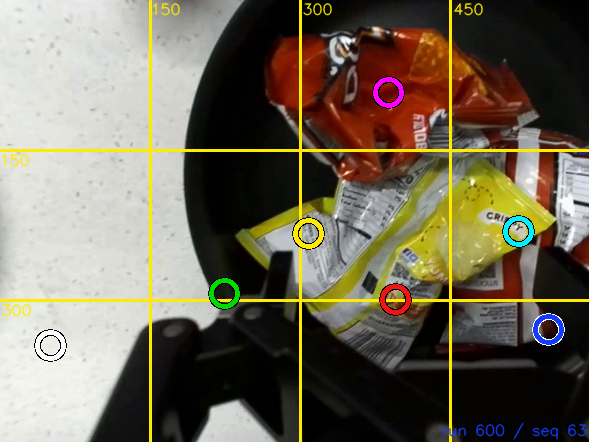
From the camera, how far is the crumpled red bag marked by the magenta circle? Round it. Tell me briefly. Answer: Its depth is about 21 centimetres.
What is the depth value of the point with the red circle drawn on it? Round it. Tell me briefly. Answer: Roughly 24 centimetres from the viewpoint.
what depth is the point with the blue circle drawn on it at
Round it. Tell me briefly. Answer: The depth is 26 centimetres.
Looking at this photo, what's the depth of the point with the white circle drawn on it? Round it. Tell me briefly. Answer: It's about 31 centimetres away.
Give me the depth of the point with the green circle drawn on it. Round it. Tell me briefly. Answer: Roughly 24 centimetres from the viewpoint.
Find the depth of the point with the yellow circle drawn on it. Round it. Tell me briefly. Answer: 25 centimetres, roughly.
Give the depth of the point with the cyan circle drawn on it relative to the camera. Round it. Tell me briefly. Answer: Somewhere near 24 centimetres.
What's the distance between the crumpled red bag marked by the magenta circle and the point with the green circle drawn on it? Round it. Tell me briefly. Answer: Estimated: 13 centimetres.
